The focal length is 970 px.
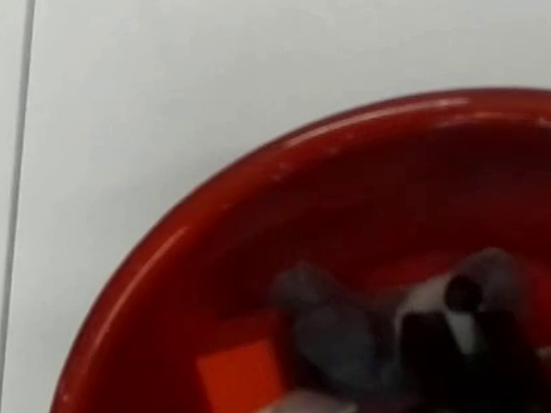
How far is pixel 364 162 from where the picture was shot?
0.533 ft

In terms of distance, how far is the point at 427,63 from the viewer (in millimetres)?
209

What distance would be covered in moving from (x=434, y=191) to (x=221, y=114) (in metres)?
0.058

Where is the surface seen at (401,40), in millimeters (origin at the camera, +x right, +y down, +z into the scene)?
(27, -35, 209)

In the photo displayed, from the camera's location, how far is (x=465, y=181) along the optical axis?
17.8cm

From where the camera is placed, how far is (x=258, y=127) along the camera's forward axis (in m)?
0.216

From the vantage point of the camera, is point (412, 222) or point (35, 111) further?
point (35, 111)

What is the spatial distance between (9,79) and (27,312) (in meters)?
0.054

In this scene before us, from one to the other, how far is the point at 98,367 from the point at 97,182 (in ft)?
0.196

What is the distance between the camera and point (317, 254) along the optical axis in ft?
0.610

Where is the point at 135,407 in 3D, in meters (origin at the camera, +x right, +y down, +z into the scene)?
(-0.027, 0.039, 0.187)

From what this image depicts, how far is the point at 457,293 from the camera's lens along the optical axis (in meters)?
0.173

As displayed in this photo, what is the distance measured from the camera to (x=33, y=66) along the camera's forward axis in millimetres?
222

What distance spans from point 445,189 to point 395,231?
15 mm

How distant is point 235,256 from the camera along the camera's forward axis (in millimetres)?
174

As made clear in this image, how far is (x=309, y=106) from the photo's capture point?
214 millimetres

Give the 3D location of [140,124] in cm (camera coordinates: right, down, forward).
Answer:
(-3.0, -1.8, 22.0)

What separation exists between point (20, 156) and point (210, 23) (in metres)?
0.054

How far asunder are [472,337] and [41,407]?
0.394 ft
